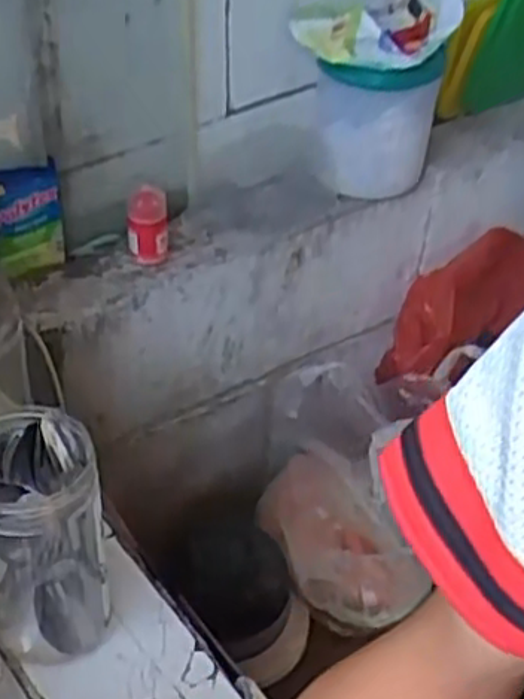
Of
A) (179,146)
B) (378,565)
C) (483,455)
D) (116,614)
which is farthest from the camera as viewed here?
(179,146)

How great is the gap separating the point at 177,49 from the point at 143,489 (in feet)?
1.669

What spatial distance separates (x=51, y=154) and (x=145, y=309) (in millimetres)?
184

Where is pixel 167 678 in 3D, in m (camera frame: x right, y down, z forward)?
(-0.066, 0.232, 0.607)

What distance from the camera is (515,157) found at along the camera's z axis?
1281 millimetres

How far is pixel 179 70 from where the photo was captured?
1.057 metres

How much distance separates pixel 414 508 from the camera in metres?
0.371

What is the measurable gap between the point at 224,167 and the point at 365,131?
0.565 feet

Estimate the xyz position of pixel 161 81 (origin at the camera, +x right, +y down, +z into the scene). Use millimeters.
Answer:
(-112, -284, 1049)

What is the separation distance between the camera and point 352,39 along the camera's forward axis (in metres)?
1.058

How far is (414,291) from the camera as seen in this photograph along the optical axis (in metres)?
1.192

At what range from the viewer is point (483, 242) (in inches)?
52.15

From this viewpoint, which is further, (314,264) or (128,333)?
(314,264)

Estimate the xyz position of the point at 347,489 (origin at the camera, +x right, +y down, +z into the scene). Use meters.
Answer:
(0.100, 0.164, 1.052)

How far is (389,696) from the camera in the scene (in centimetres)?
38.6

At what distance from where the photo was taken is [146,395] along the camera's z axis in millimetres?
1086

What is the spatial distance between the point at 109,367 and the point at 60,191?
0.631ft

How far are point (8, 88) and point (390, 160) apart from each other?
44.3cm

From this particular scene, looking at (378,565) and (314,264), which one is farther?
(314,264)

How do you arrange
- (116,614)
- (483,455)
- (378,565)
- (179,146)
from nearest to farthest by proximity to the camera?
(483,455) → (116,614) → (378,565) → (179,146)

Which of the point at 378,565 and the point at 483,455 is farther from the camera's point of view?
the point at 378,565

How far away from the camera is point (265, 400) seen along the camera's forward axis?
4.067 ft

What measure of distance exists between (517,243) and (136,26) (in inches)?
24.76
